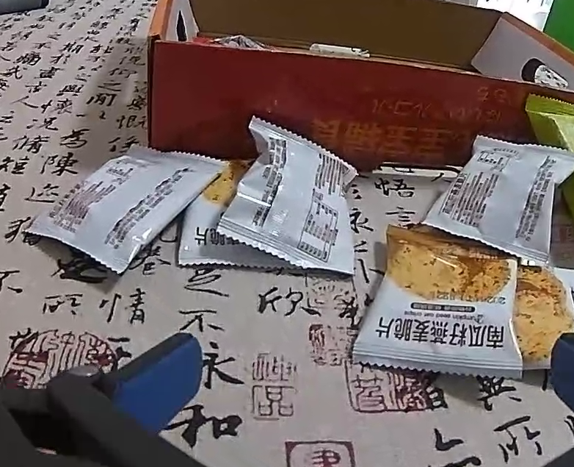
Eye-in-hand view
Depth order question: does the spot at (78, 446) come after the spot at (455, 434) going away from the camera?

no

Report the point-to-point distance between the spot at (455, 434) and the spot at (78, 446). Answer in a sentence.

The distance of the spot at (455, 434) from the spot at (78, 446) is about 14.0 centimeters.

When you look at this picture and think about how far things are from the camera, which would you say is nearer, the spot at (114, 315) or the spot at (57, 398)? Answer in a sentence.

In the depth comparison of the spot at (114, 315) and the spot at (57, 398), the closer one is the spot at (57, 398).

Let me check the distance from the spot at (40, 222) to the spot at (498, 173). Answer in a sentence.

The Euclidean distance from the spot at (40, 222) to the spot at (498, 173) measures 22.2 centimeters.

Is the camera more than 50 centimeters away from the spot at (40, 222)?

no

So is the spot at (498, 173) further from the camera than 54 centimeters, would you say?

no

